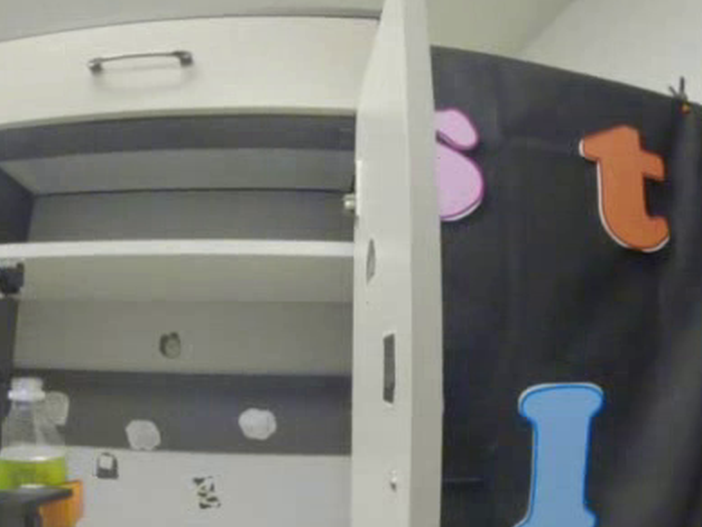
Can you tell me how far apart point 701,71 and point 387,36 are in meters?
1.40

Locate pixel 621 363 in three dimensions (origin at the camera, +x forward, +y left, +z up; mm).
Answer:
(923, -477, -185)

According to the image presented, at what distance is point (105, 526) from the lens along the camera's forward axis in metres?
0.70

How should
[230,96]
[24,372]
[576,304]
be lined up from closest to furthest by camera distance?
[230,96], [24,372], [576,304]

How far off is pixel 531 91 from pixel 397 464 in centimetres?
98.6

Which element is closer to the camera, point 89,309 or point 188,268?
point 188,268

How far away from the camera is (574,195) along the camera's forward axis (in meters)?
0.99

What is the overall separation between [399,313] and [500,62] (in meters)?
0.96

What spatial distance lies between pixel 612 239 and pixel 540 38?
6.217 feet

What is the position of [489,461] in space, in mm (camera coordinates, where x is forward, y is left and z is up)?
(851, -224, -352)

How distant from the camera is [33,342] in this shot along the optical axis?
2.483 ft

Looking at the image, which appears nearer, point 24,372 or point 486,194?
point 24,372

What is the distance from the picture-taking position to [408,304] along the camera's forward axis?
267 millimetres

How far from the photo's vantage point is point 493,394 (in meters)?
0.88

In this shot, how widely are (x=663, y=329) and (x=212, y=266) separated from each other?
2.666 ft

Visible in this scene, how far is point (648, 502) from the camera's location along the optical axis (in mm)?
853

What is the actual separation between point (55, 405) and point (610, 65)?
1.99m

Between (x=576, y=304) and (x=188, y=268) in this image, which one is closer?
(x=188, y=268)

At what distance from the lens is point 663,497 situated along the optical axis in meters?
0.85

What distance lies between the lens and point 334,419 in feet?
2.53

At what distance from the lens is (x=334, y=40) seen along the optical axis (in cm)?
61.8

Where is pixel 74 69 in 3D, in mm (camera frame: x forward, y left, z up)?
(581, 310, 265)

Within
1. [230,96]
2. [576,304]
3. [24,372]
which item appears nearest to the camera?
[230,96]
